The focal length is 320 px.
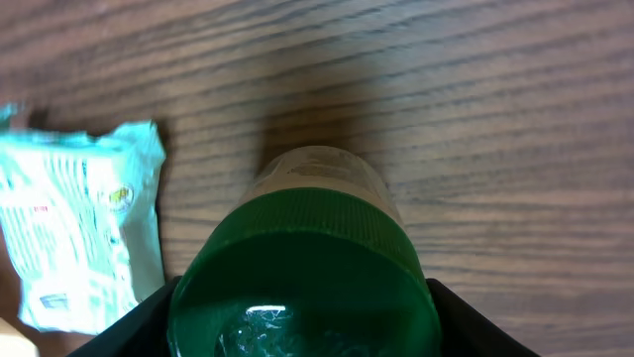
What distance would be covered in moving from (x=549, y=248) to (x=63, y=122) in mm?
241

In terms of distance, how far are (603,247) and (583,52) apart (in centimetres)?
9.2

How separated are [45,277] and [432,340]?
0.176 m

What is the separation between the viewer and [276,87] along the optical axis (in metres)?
0.141

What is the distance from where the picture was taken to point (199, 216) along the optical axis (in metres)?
0.162

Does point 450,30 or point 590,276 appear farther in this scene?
point 590,276

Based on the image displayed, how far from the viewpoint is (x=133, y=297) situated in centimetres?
14.4

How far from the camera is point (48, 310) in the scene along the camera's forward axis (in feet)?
0.527

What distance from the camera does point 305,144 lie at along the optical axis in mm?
147

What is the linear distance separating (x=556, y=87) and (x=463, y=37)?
0.148 ft

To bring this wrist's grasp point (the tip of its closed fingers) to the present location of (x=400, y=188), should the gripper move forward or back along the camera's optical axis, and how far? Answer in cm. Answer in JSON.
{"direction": "forward", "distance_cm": 5.6}

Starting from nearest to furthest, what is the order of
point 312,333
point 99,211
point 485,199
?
1. point 312,333
2. point 99,211
3. point 485,199

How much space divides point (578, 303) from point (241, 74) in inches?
7.85

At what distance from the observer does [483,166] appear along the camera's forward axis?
144 mm

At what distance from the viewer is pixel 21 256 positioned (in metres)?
0.147

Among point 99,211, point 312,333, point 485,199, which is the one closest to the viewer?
point 312,333

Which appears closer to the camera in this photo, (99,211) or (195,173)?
(99,211)

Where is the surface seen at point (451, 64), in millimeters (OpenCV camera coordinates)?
(57, -47, 133)

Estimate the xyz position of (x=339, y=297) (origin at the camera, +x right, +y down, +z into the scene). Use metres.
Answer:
(0.005, 0.025, 0.066)

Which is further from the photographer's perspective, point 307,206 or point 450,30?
point 450,30

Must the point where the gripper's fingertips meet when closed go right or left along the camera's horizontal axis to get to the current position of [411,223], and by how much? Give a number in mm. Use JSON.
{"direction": "right", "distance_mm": 47}

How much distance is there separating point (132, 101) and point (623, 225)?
235 millimetres

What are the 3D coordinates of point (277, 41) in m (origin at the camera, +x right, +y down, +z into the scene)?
(-0.015, -0.057, 0.135)

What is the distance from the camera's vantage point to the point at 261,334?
7.0 centimetres

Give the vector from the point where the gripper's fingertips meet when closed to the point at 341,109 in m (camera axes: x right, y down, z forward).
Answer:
(0.012, -0.065, 0.047)

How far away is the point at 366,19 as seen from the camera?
13.0cm

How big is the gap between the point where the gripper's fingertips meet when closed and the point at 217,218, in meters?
0.084
